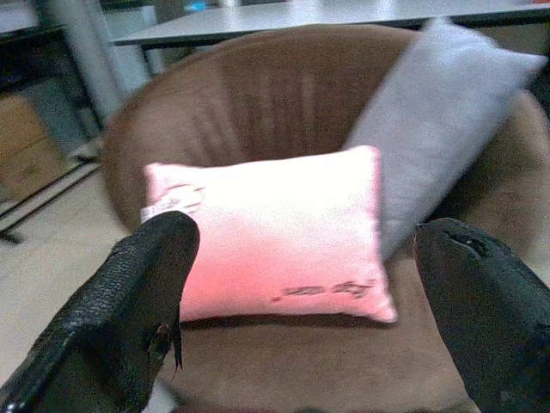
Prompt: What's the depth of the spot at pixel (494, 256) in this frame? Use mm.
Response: ~74 mm

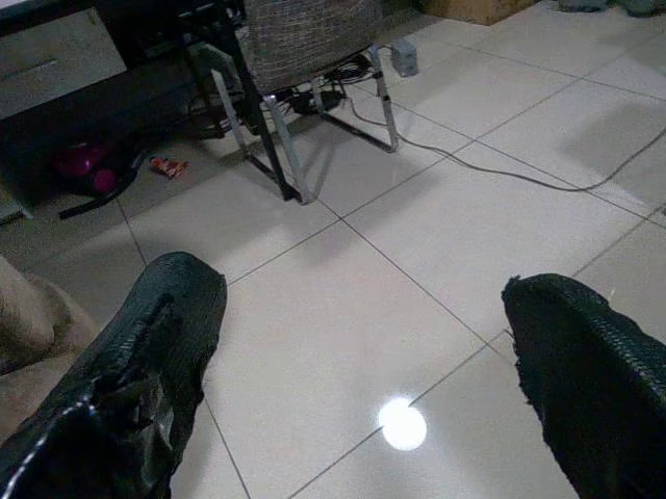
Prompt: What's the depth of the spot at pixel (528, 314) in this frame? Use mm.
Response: ~87 mm

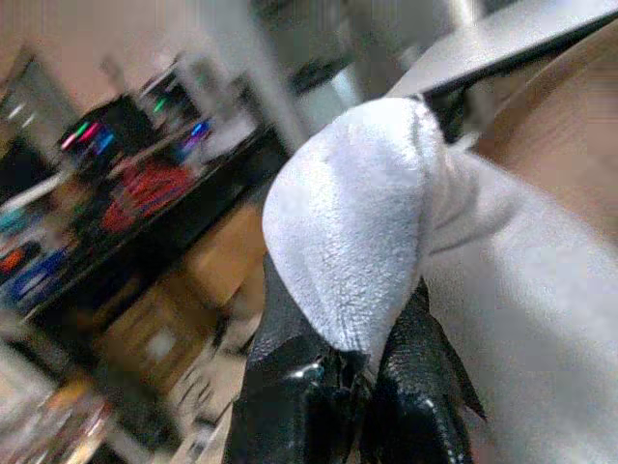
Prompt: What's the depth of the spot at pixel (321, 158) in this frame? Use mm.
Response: ~70 mm

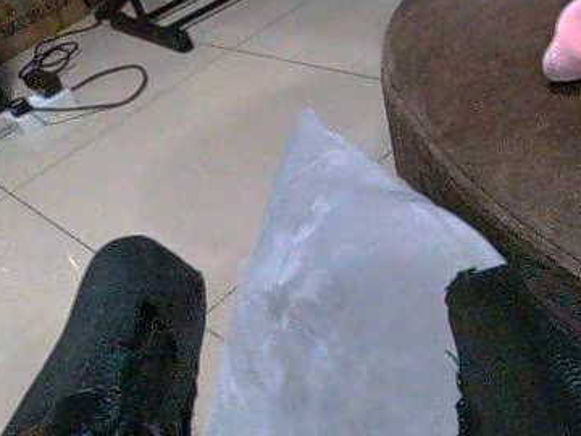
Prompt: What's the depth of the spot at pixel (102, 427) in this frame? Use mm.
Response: ~62 mm

